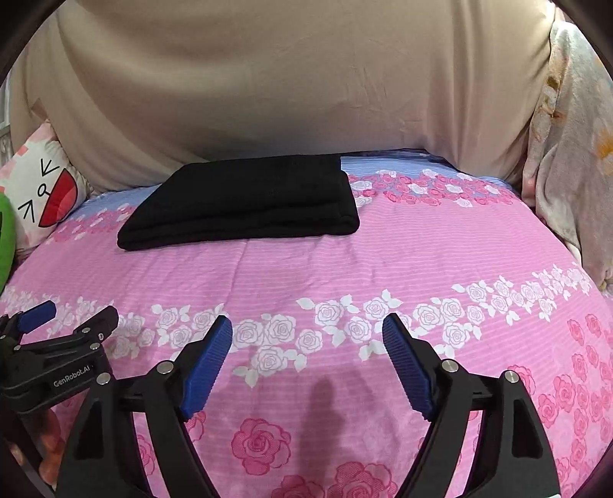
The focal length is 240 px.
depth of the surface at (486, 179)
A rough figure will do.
approximately 414 mm
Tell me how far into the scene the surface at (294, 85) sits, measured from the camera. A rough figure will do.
approximately 311 mm
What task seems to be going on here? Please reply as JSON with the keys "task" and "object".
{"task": "folding or handling cloth", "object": "black cloth"}
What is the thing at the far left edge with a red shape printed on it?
A white patterned cushion
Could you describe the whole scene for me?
A gripper with blue-padded fingers is held over a bed or similar soft surface covered in a pink, rose-patterned sheet. A folded black cloth lies on the sheet, with a large beige cloth draped behind it. A patterned cushion sits at the left and a pale floral fabric hangs at the right.
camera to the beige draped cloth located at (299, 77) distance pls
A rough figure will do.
approximately 300 mm
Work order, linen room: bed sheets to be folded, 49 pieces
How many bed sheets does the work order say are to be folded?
49 pieces
